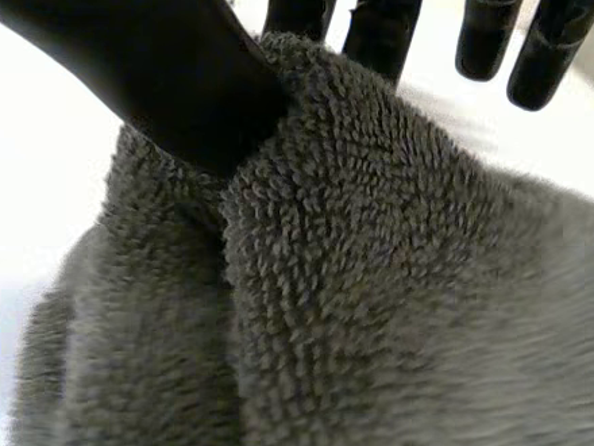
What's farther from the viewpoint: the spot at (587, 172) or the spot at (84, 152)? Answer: the spot at (587, 172)
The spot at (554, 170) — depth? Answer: 46.9 centimeters
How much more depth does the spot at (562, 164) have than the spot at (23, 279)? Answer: 20.9 centimeters
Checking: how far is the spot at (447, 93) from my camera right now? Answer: 51.0 centimeters
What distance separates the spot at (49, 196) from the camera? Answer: 30.8 centimeters
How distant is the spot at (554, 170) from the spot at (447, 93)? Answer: 12.3 centimeters
